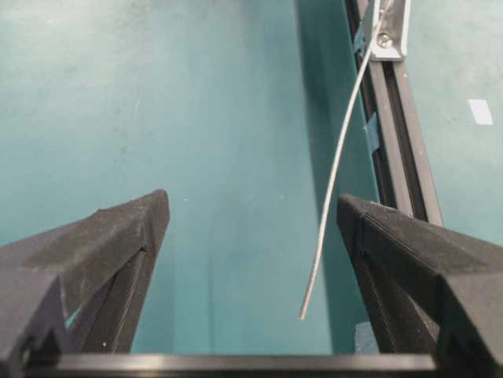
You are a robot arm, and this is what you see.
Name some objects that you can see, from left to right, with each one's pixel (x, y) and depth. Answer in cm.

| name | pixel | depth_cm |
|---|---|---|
| blue tape piece | [359, 42] | 27.6 |
| blue tape piece | [371, 129] | 25.4 |
| metal corner bracket | [391, 42] | 26.3 |
| white paper piece | [480, 109] | 29.8 |

